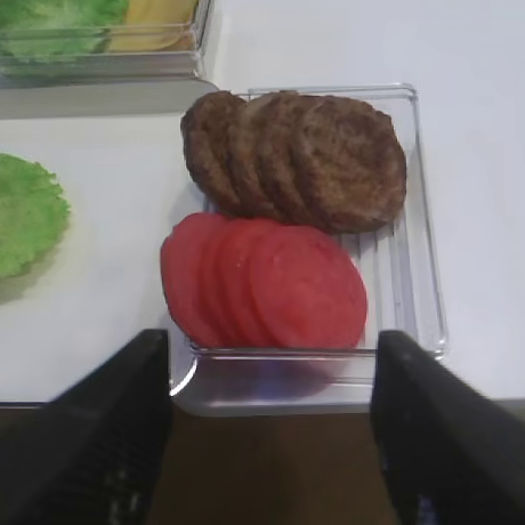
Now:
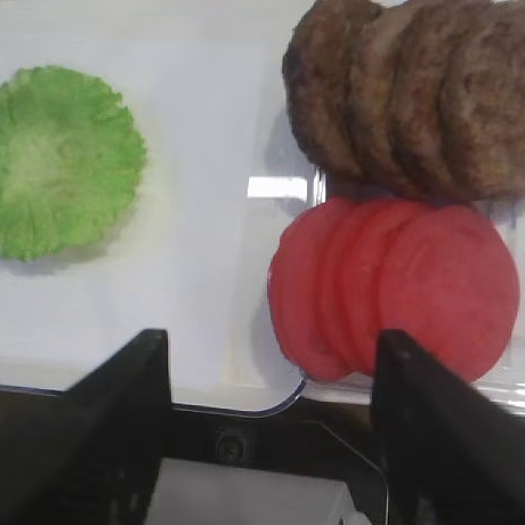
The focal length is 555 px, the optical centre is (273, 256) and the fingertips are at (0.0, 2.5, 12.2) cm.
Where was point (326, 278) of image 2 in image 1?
[206, 262]
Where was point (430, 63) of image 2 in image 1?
[282, 122]
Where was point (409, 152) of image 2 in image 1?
[271, 179]
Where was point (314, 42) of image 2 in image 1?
[204, 107]
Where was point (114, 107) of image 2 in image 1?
[48, 183]
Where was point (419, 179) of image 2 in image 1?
[281, 205]
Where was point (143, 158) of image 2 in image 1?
[66, 218]
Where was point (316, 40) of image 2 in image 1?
[206, 106]
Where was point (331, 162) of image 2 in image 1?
[215, 187]
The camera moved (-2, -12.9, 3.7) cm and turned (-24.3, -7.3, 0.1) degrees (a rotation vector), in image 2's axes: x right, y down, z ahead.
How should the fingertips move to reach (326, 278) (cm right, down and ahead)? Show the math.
In image 1: (206, 262)
Lens distortion: small
With the camera's turn undone = (206, 262) rotated by (24.3, 7.3, -0.1) degrees = (275, 13)
Disparity in y = 13 - 278 = -265 px
Pixels from centre = 13 - 256 = -243 px
Depth = (focal length × move down - pixels from centre × move ahead) / disparity = (555 × (-12.9) - (-243) × 3.7) / (-265) = (-7159.5 - (-899.1)) / (-265) = -6260.4 / (-265) = 23.6 cm
Right of the camera = (x - centre x) × depth / focal length = (326 - 273) × 23.6 / 555 = 2.3 cm
Down from the camera = (y - centre y) × depth / focal length = (278 - 256) × 23.6 / 555 = 0.9 cm
Offset = (right, down, depth) - fingertips = (2.3, 0.9, 23.6) - (0.0, 2.5, 12.2) = (2.3, -1.6, 11.4) cm
Is that point where the fingertips would close? no
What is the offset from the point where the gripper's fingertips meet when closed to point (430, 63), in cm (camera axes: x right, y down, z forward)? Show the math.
In image 1: (282, 122)
Lens distortion: small
With the camera's turn undone = (282, 122) rotated by (24.3, 7.3, -0.1) degrees = (364, -180)
Disparity in y = -180 - 63 = -243 px
Pixels from centre = -180 - 256 = -436 px
Depth = (focal length × move down - pixels from centre × move ahead) / disparity = (555 × (-12.9) - (-436) × 3.7) / (-243) = (-7159.5 - (-1613.2)) / (-243) = -5546.3 / (-243) = 22.8 cm
Right of the camera = (x - centre x) × depth / focal length = (430 - 273) × 22.8 / 555 = 6.4 cm
Down from the camera = (y - centre y) × depth / focal length = (63 - 256) × 22.8 / 555 = -7.9 cm
Offset = (right, down, depth) - fingertips = (6.4, -7.9, 22.8) - (0.0, 2.5, 12.2) = (6.4, -10.4, 10.6) cm
Is that point where the fingertips would close? no
